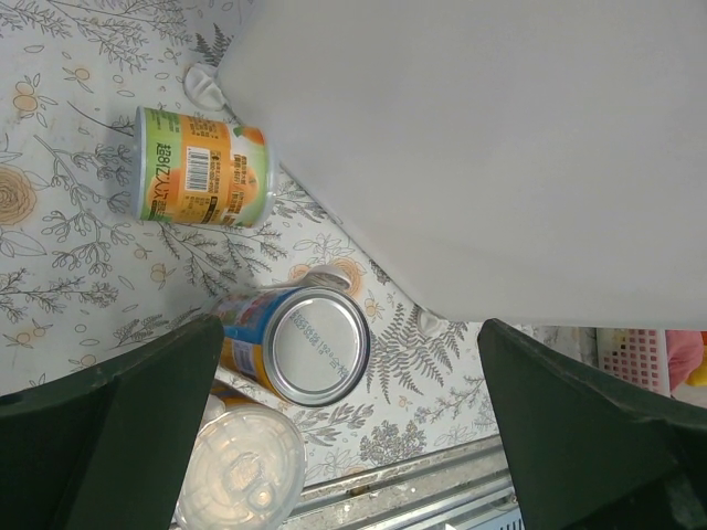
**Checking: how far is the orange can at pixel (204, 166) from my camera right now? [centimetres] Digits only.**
27.0

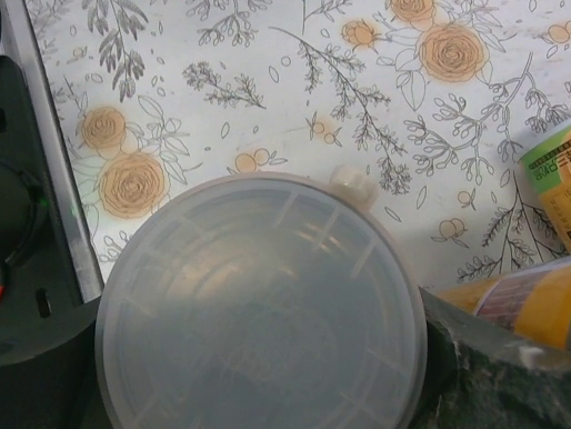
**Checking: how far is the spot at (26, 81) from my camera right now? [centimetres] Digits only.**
26.0

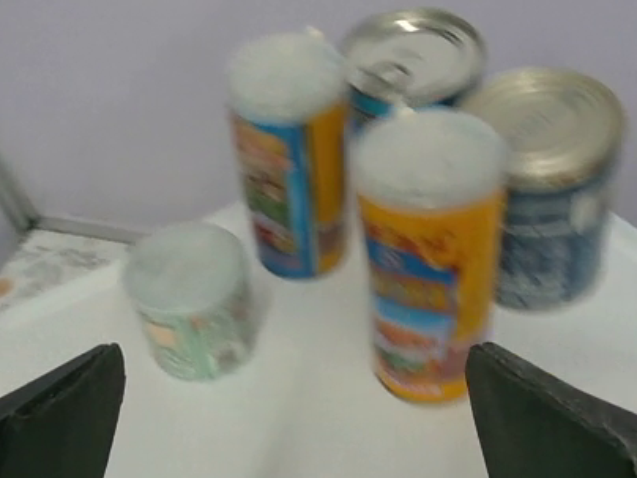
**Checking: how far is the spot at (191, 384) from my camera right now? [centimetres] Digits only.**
35.6

